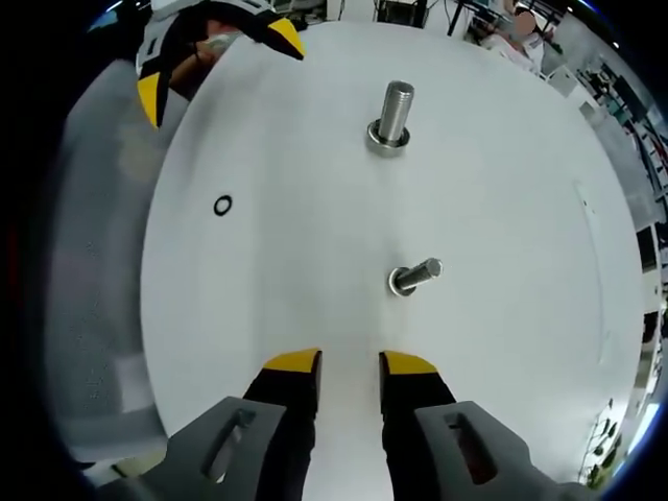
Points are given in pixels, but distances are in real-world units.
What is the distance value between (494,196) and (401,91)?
0.13 meters

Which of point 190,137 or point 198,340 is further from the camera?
point 190,137

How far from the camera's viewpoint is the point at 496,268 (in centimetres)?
15.1

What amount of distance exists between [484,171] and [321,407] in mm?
247

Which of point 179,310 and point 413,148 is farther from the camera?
point 413,148

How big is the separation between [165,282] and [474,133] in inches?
13.45

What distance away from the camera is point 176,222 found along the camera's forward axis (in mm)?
159

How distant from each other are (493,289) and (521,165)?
16.3cm

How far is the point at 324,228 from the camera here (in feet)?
0.52

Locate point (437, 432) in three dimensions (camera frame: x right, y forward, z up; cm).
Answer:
(2.6, 4.1, -4.8)

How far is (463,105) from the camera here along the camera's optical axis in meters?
0.20

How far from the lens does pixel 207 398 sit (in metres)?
0.12

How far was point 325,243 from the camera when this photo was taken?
15.4cm

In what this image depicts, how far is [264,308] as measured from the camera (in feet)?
0.47

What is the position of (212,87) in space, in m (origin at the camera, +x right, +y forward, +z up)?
(-0.187, 0.210, 0.245)

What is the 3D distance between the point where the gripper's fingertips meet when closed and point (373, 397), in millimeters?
40

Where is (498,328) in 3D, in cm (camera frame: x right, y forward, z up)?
(12.7, 13.9, -5.9)

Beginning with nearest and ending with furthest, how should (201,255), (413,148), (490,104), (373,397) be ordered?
(373,397), (201,255), (413,148), (490,104)

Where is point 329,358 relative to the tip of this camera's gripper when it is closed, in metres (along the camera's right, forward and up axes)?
(-0.012, 0.011, -0.007)

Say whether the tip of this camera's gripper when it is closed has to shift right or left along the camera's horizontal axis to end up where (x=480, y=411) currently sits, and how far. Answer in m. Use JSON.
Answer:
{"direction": "right", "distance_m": 0.038}

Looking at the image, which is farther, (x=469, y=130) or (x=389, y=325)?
(x=469, y=130)

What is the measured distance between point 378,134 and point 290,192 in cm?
8.5

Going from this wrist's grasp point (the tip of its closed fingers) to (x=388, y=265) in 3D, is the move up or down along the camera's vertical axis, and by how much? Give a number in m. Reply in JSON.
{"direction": "up", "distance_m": 0.055}

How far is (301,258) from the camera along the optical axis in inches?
5.97

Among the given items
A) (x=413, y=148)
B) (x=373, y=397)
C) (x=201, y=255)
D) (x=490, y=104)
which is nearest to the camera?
(x=373, y=397)

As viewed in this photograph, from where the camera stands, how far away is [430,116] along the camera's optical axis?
188mm

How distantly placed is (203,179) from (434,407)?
229mm
